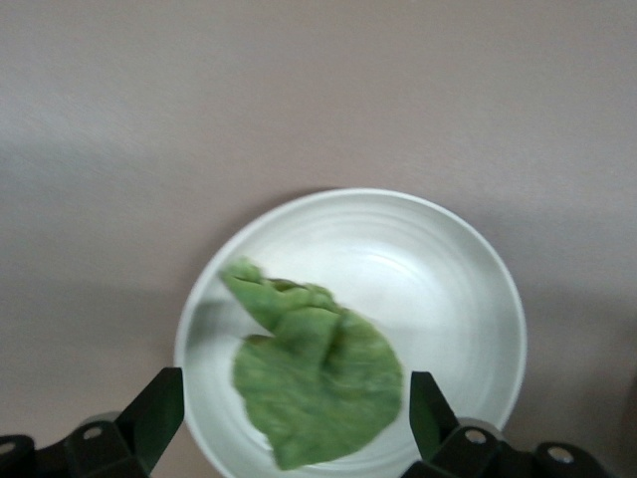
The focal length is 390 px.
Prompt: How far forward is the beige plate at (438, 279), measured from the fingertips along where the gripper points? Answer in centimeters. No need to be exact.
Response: 7 centimeters.

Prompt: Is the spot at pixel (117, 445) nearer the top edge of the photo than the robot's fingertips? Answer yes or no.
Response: No.

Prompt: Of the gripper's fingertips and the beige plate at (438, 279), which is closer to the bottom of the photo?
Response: The gripper's fingertips are nearer the bottom of the photo than the beige plate at (438, 279).

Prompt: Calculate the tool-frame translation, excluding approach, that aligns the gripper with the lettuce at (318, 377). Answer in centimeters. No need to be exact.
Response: Right 1 centimeter and down 2 centimeters.

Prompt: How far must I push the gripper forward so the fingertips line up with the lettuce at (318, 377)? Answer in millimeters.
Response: 59 millimeters.

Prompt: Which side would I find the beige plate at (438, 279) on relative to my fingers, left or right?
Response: Right.

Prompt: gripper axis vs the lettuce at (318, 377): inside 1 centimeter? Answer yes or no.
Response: No.

